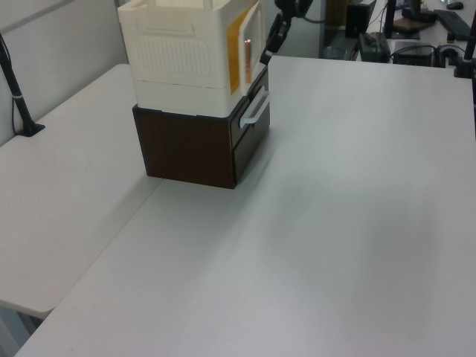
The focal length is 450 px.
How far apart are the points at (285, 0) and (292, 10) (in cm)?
2.6
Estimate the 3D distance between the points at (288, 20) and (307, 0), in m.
0.055
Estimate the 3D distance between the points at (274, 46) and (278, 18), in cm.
5.8
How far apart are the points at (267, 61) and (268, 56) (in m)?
0.013
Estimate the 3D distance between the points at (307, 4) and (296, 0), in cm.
3.0
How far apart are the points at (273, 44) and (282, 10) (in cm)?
7.8
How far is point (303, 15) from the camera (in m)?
0.974
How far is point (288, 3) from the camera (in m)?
0.950
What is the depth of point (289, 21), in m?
0.972
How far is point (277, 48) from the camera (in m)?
1.005
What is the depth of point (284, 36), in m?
0.967
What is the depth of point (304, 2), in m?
0.950
